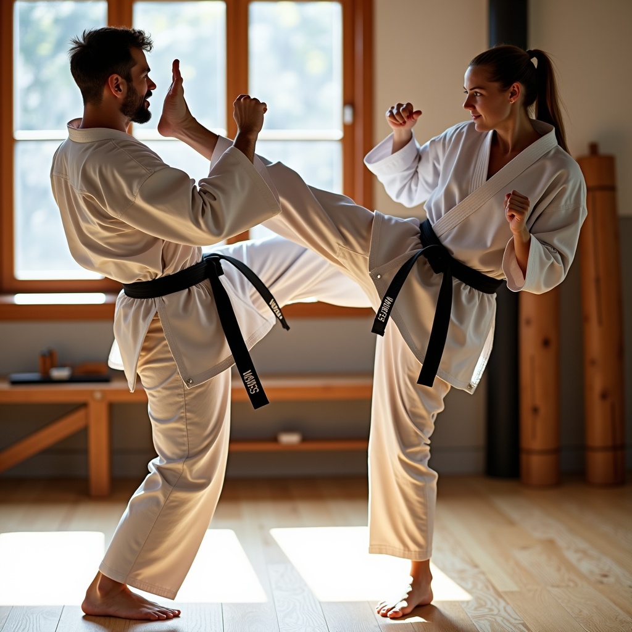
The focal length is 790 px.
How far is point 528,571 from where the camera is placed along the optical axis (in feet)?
8.43

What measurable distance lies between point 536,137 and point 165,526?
1.46 metres

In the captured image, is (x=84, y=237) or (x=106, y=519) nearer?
(x=84, y=237)

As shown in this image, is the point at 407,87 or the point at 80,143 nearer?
the point at 80,143

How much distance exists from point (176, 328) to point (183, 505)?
466mm

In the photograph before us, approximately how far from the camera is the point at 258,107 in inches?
78.2

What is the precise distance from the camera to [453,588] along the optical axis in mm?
2412

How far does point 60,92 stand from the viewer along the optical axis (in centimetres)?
379

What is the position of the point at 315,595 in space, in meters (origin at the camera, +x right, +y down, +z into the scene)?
(0.00, 0.83, 2.36)

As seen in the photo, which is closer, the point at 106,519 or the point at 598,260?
the point at 106,519

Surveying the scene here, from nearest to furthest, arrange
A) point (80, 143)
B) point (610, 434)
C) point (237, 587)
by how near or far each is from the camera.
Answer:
point (80, 143) < point (237, 587) < point (610, 434)

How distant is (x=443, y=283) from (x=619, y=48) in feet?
7.56

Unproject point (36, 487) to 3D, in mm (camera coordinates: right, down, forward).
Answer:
(-1243, 765, 3531)

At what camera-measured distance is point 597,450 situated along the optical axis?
11.9 feet

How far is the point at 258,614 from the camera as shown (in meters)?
2.21

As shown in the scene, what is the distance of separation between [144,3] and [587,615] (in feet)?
10.5

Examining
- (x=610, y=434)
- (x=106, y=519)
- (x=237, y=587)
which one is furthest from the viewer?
(x=610, y=434)

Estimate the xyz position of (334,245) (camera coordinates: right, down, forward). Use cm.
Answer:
(5, -19, 219)

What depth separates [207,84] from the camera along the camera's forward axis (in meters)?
3.81

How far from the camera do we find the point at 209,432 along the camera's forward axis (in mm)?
2139

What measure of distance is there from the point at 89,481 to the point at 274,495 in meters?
0.80

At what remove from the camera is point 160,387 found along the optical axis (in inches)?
83.1

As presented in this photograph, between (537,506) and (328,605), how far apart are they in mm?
1366
